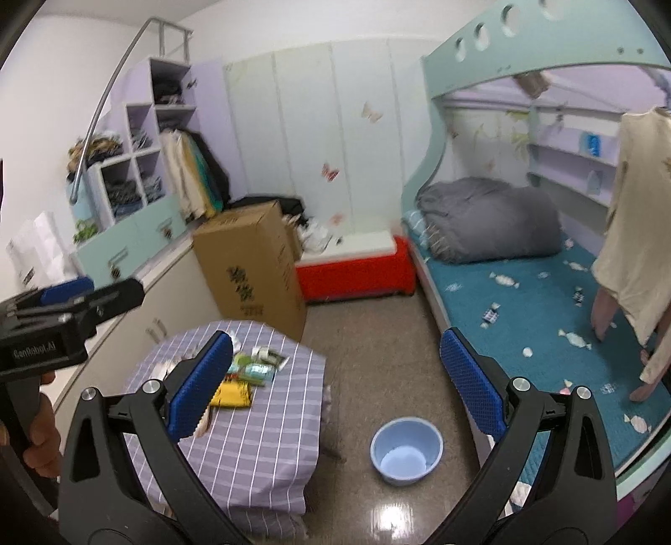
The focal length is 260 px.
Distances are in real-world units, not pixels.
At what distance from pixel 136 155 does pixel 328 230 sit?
143.6cm

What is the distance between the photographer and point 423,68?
1.36 m

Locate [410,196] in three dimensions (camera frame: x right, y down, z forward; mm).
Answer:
(531, -449, 1790)

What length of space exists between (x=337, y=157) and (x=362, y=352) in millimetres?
1282

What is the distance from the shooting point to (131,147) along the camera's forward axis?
895mm

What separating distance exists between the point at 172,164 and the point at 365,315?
1543mm

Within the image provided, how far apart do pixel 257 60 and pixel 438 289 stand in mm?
1882

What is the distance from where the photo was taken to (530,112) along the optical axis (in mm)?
1368

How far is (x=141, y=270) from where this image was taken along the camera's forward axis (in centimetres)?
97.2

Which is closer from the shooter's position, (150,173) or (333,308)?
(150,173)

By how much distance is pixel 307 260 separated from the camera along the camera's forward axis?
1.71 meters

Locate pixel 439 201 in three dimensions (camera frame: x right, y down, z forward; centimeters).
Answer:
(63.8, -35.9, 150.8)

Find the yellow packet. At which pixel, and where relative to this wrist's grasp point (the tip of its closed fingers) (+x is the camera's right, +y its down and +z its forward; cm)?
(232, 394), offset (-21.2, 23.9, 31.1)

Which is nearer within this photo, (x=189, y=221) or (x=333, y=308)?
(x=189, y=221)

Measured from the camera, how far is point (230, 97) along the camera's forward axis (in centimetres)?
149.3

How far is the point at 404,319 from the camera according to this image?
1.61 m

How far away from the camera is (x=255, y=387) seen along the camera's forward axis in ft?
1.65

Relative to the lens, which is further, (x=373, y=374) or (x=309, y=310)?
(x=309, y=310)
